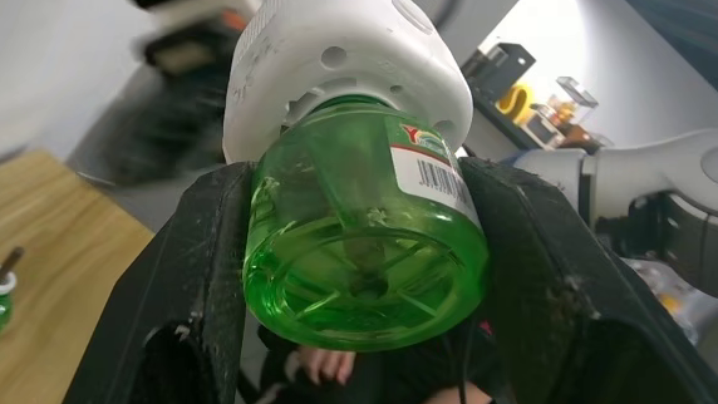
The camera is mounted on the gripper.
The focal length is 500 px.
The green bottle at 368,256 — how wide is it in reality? 38 millimetres
